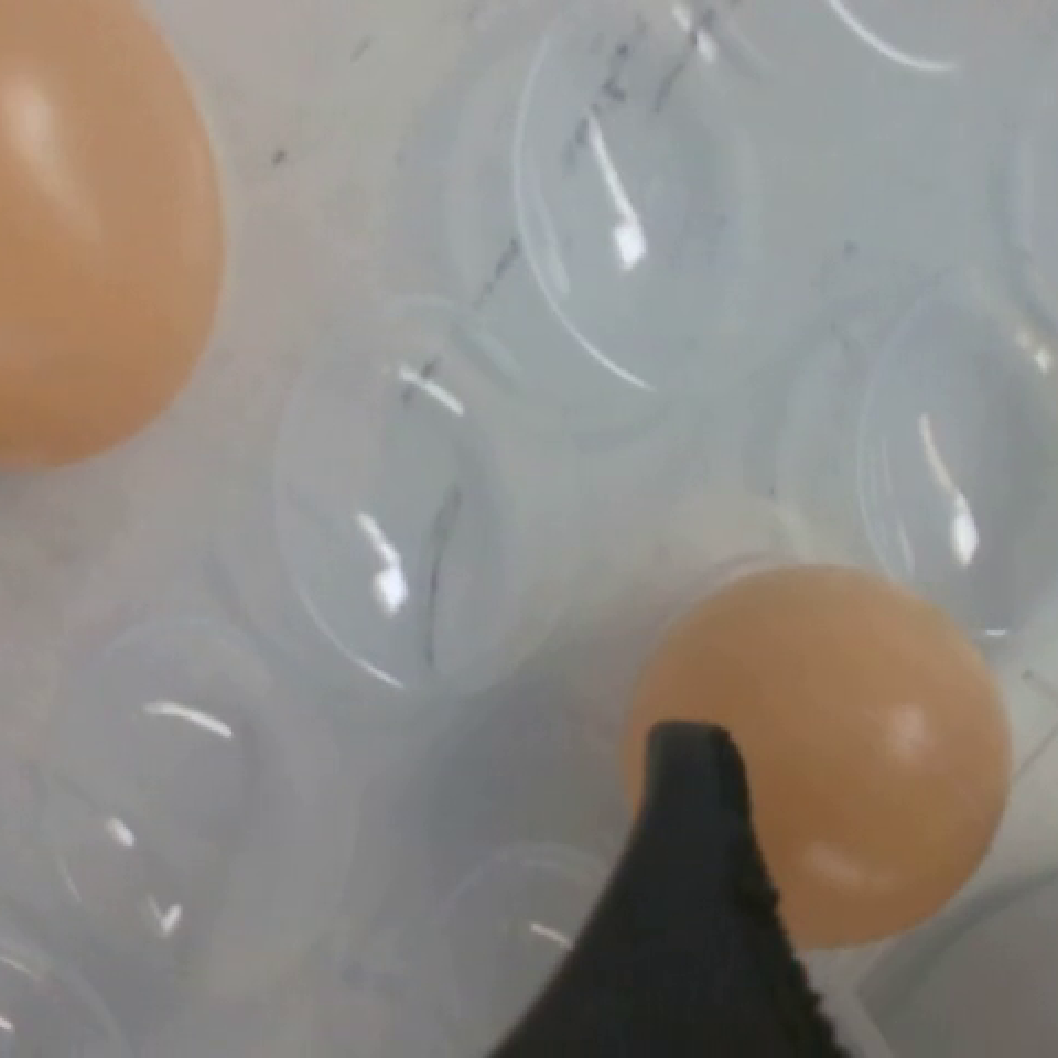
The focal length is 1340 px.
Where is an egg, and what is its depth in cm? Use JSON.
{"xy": [858, 704], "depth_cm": 13.7}
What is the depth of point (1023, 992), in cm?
17.0
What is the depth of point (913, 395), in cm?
16.7
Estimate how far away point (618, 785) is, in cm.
17.4
